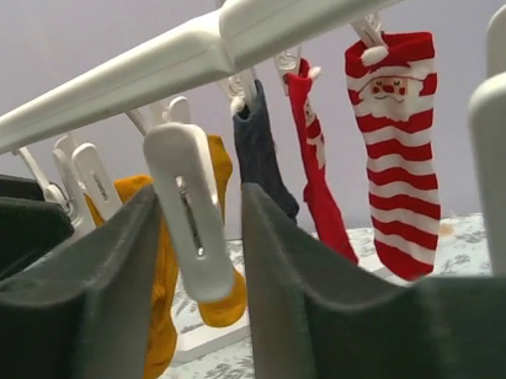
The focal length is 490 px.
[request] Would the white clip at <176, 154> have a bigger row number than the red snowflake sock at <393, 79> in an image array where row 0 is the top?
[reply] yes
[request] Turning the picture a quarter turn clockwise, is the red snowflake sock at <393, 79> then below or above the white clip?
[reply] below
[request] If the red snowflake sock at <393, 79> were turned to face toward the white clip, which way would it face in the image, left or right?
[reply] left
[request] Does the white clip miss out on being the more distant of it and the red snowflake sock at <393, 79> from the lens?
[reply] yes
[request] Cutting away the image from the bottom up, is the white clip gone before the red snowflake sock at <393, 79>?
[reply] yes
